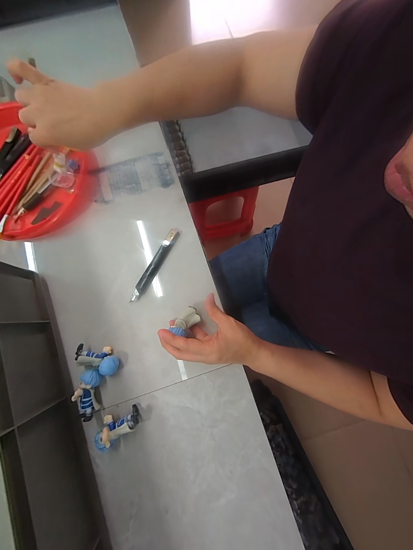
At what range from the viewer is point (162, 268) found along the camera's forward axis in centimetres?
34.3

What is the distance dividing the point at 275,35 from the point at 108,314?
16.99 inches

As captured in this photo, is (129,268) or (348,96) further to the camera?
(129,268)

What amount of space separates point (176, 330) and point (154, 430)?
0.157 m

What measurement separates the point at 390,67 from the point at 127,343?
421 mm

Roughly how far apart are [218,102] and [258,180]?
15.28 inches

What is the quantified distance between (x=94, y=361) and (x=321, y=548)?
1081 millimetres

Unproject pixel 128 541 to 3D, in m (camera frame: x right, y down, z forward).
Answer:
(-0.104, 0.355, 0.279)

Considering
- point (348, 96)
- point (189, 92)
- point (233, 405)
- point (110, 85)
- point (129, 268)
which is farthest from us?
point (129, 268)

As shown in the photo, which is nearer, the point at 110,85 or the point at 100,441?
the point at 110,85

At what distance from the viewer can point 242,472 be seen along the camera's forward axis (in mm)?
291

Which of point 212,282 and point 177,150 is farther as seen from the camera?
point 177,150

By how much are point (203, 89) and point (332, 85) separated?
0.520ft

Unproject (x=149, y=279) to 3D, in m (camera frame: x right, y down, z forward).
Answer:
(-0.092, 0.008, 0.342)

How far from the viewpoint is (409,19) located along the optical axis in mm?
157

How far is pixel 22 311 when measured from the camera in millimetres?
287

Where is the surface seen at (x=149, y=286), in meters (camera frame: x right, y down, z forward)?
(-0.092, 0.018, 0.341)

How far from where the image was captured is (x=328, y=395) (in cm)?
28.8

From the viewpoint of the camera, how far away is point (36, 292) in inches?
12.94

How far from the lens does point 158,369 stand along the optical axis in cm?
32.2

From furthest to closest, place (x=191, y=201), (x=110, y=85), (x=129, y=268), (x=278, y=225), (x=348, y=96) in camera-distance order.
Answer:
(x=191, y=201)
(x=278, y=225)
(x=129, y=268)
(x=110, y=85)
(x=348, y=96)

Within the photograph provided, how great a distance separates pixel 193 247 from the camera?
357 mm

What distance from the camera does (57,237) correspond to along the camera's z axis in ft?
1.198
